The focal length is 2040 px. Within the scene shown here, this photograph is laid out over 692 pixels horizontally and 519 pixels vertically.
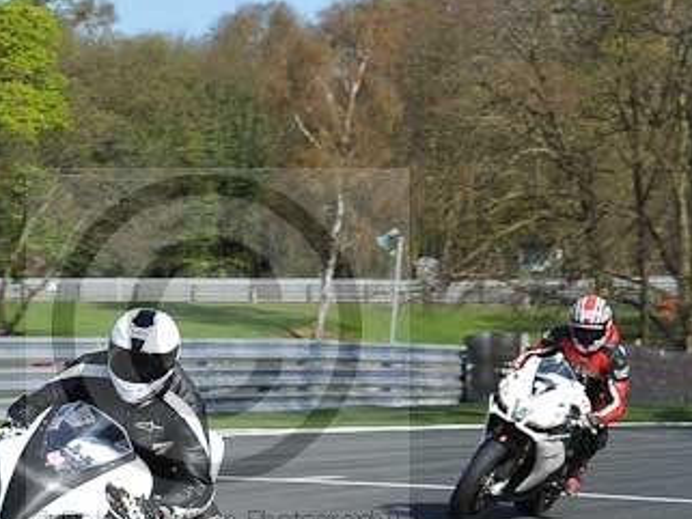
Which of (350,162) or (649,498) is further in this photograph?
(350,162)

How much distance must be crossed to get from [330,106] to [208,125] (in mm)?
15741

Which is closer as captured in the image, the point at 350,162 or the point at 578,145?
the point at 578,145

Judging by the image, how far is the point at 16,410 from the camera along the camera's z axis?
327 inches

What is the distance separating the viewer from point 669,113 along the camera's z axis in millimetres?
47971

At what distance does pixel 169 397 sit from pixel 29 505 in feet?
3.15

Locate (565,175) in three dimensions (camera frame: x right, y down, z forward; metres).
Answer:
(5.04, -1.92, 47.56)

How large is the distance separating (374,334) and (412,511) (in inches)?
1970

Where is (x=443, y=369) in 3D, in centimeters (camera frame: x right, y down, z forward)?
(155, 176, 3277)

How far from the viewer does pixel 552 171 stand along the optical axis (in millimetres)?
47800

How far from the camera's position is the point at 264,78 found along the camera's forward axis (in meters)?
75.8

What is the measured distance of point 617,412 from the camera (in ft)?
51.6

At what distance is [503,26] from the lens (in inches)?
1848

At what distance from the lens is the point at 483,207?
1886 inches

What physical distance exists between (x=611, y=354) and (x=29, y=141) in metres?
50.7

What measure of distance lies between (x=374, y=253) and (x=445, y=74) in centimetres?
1332

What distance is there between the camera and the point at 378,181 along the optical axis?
181 feet

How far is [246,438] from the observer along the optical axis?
22780 millimetres

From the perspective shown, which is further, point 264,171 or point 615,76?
point 264,171

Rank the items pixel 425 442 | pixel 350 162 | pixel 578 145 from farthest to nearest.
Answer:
pixel 350 162 → pixel 578 145 → pixel 425 442

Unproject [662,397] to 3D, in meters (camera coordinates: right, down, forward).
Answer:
(5.28, 2.31, 34.39)

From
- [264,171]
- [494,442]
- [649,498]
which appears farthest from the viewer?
[264,171]

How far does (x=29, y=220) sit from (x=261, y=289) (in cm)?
1424
